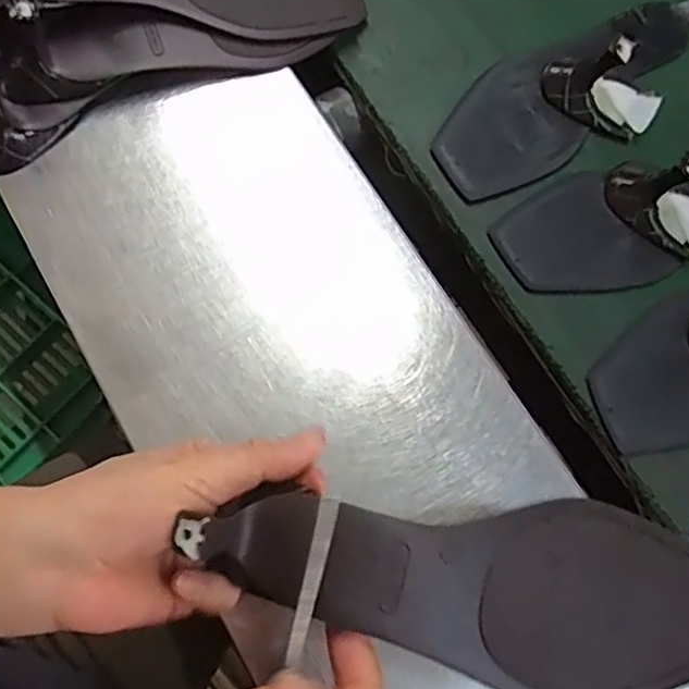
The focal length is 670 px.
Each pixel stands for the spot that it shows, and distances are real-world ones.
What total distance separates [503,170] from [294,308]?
17.4 centimetres

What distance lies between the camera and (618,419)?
0.399m

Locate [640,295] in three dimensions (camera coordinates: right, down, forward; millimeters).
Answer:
(186, -31, 424)

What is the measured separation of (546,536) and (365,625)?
0.277 feet

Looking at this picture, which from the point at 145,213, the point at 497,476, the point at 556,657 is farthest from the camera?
the point at 145,213

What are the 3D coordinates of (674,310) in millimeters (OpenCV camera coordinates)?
(206, -21, 422)

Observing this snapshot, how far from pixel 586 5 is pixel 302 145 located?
0.245 meters

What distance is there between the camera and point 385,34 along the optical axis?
473 mm

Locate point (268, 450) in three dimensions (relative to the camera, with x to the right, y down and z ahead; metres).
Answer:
(-0.032, 0.045, 0.284)

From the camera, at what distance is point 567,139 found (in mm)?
458

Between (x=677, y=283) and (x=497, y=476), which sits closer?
(x=497, y=476)

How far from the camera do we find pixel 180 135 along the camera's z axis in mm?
418

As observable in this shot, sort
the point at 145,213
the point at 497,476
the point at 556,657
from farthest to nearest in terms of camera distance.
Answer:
the point at 145,213
the point at 497,476
the point at 556,657

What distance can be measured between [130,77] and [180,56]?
0.035 meters

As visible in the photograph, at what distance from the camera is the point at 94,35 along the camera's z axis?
417 mm

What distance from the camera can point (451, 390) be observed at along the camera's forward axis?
37.7cm

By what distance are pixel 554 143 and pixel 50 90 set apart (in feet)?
1.067

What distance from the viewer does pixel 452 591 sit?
264 millimetres

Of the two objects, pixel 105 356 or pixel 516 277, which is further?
pixel 516 277

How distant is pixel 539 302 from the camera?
0.419m

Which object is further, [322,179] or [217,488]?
[322,179]

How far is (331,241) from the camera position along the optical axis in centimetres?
40.0

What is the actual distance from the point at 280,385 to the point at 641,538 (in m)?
0.193
